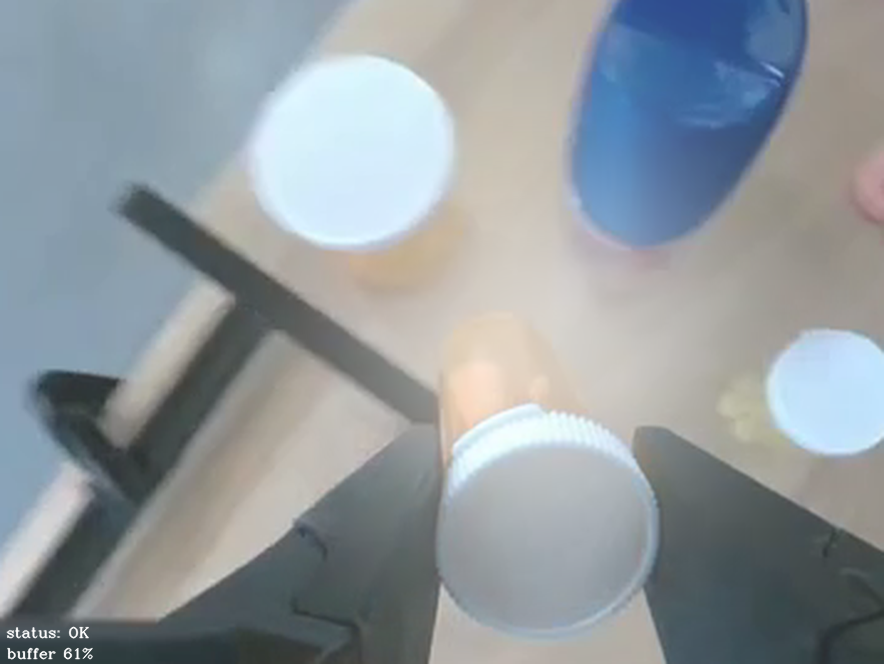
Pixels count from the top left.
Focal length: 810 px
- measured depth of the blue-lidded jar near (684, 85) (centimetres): 15.1
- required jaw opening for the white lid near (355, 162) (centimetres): 4.7
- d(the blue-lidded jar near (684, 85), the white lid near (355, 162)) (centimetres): 7.4
